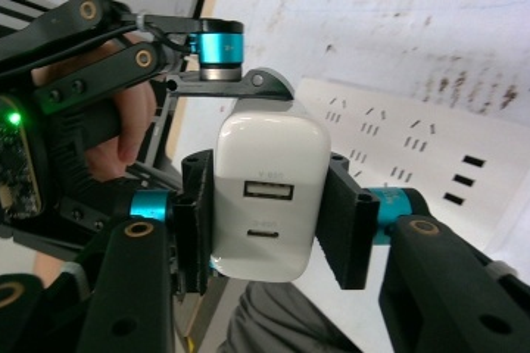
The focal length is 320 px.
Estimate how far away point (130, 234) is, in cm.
7.0
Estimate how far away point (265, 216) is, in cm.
9.7
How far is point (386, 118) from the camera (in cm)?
26.4
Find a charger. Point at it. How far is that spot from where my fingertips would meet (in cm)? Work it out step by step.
Where the fingertips would meet: pixel (256, 194), depth ≈ 11.2 cm
Charger: pixel (273, 177), depth ≈ 9.3 cm
Forward = object depth − fingertip depth = 9.3 − 11.2 = -1.9 cm
Right of the fingertips ≈ 0.3 cm
Down from the fingertips ≈ -0.6 cm
Distance = √(forward² + right² + down²) = √((-1.9)² + 0.3² + (-0.6)²) = 2.0 cm
